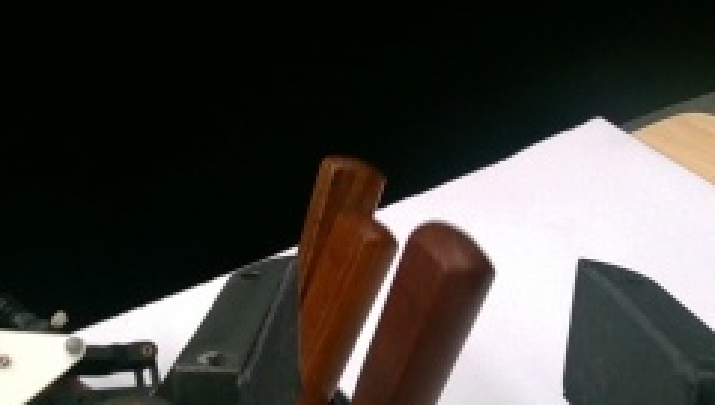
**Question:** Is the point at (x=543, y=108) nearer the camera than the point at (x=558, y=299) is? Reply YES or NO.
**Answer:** NO.

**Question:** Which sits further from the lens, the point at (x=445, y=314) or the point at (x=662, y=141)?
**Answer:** The point at (x=662, y=141).

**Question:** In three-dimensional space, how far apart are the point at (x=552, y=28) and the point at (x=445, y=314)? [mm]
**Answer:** ~1179 millimeters.

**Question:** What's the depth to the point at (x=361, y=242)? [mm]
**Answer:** ~141 millimeters.

